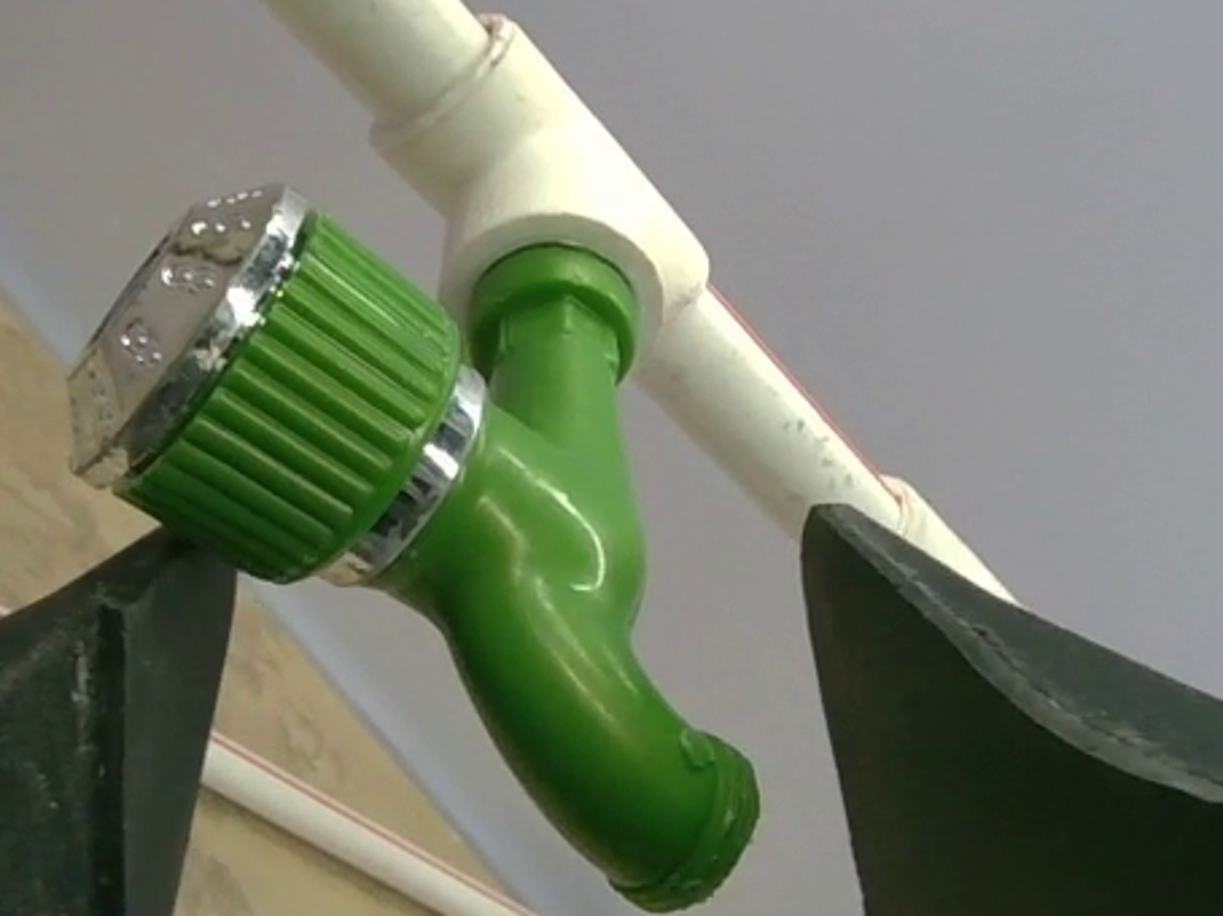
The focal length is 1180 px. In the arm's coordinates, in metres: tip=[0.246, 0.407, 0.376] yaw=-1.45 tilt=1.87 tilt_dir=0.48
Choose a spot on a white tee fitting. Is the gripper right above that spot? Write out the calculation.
White tee fitting: at (529, 179)
Where the gripper would land: (518, 526)
Offset right in the picture ~ -0.022 m
Offset up in the picture ~ 0.062 m
Picture right, in the arm's axes = (cos(yaw), sin(yaw)) = (cos(-1.45), sin(-1.45)) = (0.121, -0.993)
Picture up, in the arm's axes = (-sin(yaw), cos(yaw)) = (0.993, 0.121)
Move = offset right * picture right + offset up * picture up = -0.022 * (0.121, -0.993) + 0.062 * (0.993, 0.121) = (0.059, 0.029) m
Target = tip + move = (0.246, 0.407) + (0.059, 0.029) = (0.305, 0.436) m
Distance to move = sqrt(0.059**2 + 0.029**2) = 0.066 m
Lined up (within 0.02 m)? 0.066 >= 0.02, so no
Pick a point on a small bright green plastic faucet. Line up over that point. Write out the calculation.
Small bright green plastic faucet: at (378, 453)
Where the gripper would land: (518, 526)
Offset right in the picture ~ -0.026 m
Offset up in the picture ~ -0.023 m (measured parallel to the ground, though from here the point appears above the landing spot)
Picture right, in the arm's axes = (cos(yaw), sin(yaw)) = (cos(-1.45), sin(-1.45)) = (0.121, -0.993)
Picture up, in the arm's axes = (-sin(yaw), cos(yaw)) = (0.993, 0.121)
Move = offset right * picture right + offset up * picture up = -0.026 * (0.121, -0.993) + (-0.023) * (0.993, 0.121) = (-0.026, 0.023) m
Target = tip + move = (0.246, 0.407) + (-0.026, 0.023) = (0.220, 0.430) m
Distance to move = sqrt((-0.026)**2 + 0.023**2) = 0.035 m
Already lined up (within 0.02 m)? 0.035 >= 0.02, so no
